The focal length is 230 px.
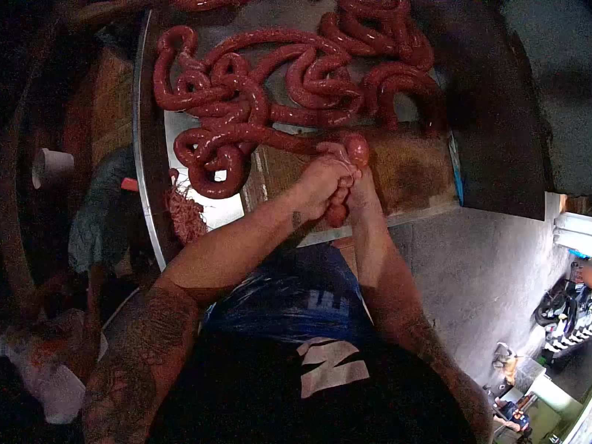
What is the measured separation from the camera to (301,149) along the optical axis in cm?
48.6

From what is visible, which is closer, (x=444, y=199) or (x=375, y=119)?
(x=375, y=119)

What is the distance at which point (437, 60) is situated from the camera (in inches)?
17.65

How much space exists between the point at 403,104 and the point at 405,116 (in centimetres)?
3.4

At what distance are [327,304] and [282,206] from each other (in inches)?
6.17

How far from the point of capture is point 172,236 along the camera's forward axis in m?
0.494

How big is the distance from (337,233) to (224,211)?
27.2 cm

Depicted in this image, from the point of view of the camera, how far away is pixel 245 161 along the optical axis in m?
0.489

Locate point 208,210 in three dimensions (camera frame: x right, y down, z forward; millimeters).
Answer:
(-209, -28, 513)

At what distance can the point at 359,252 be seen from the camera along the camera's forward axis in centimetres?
40.3

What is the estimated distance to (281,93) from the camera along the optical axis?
0.465 m

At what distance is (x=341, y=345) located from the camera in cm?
21.6

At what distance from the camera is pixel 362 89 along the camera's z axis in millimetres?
474

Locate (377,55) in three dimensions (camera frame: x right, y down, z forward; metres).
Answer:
(0.204, -0.444, 0.454)

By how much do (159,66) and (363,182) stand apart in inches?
24.63

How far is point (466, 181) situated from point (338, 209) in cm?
47.3

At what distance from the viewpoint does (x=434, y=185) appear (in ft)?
1.750

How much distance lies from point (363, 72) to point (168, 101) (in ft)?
1.636

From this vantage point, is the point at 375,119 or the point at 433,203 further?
the point at 433,203

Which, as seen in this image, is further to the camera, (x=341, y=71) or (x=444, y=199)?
(x=444, y=199)

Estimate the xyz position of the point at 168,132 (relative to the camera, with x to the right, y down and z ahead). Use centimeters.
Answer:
(-32.3, -22.3, 47.2)
